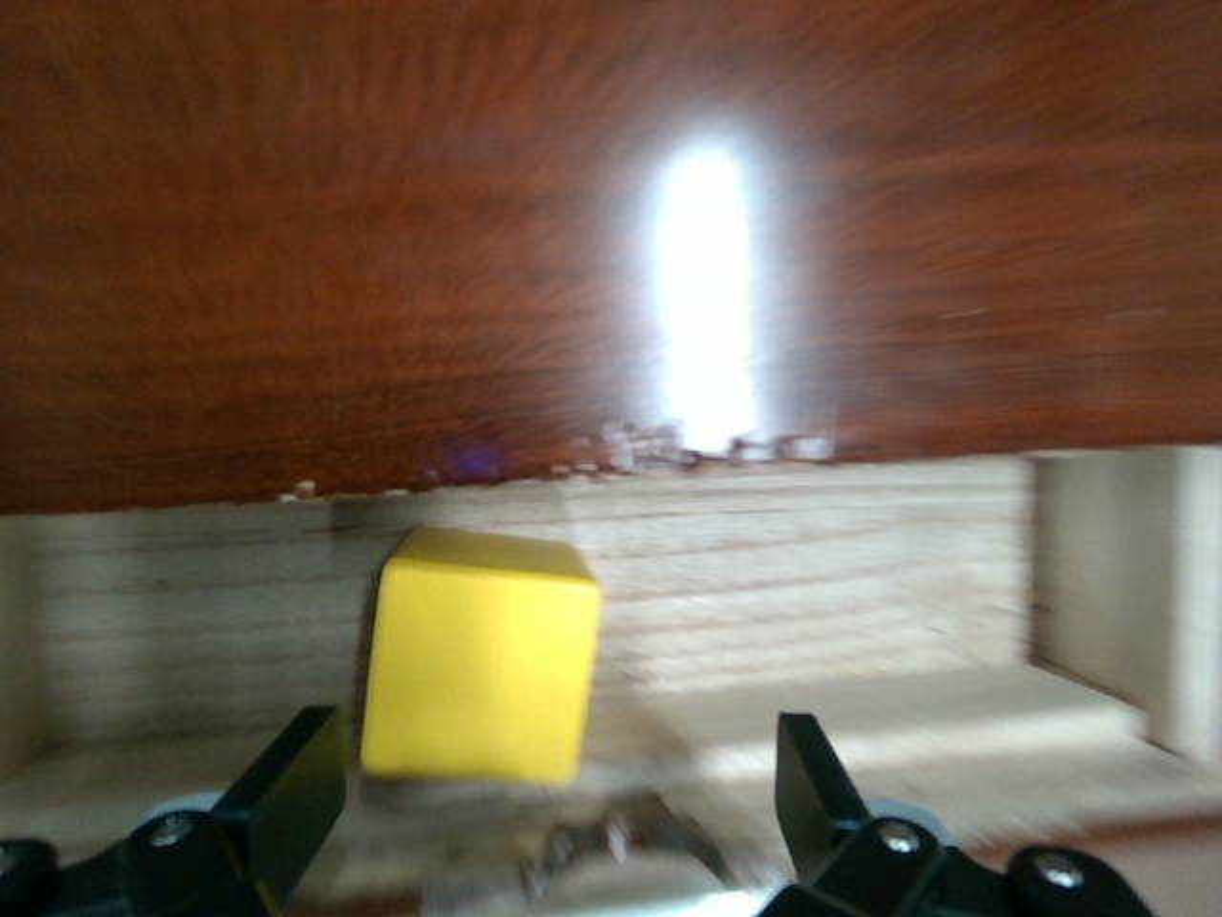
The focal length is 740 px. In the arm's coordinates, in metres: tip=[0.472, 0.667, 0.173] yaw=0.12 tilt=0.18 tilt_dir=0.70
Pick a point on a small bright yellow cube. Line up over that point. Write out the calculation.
Small bright yellow cube: pixel (485, 625)
Spot straight below the gripper: (558, 693)
Error right in the picture ≈ -0.018 m
Error up in the picture ≈ 0.018 m
Picture right, in the arm's axes = (cos(yaw), sin(yaw)) = (cos(0.12), sin(0.12)) = (0.993, 0.120)
Picture up, in the arm's axes = (-sin(yaw), cos(yaw)) = (-0.120, 0.993)
Move = error right * picture right + error up * picture up = -0.018 * (0.993, 0.120) + 0.018 * (-0.120, 0.993) = (-0.020, 0.016) m
Target = tip + move = (0.472, 0.667) + (-0.020, 0.016) = (0.452, 0.683) m
Distance to move = sqrt((-0.020)^2 + 0.016^2) = 0.026 m
Lined up before the move (within 0.02 m)? 0.026 >= 0.02, so no
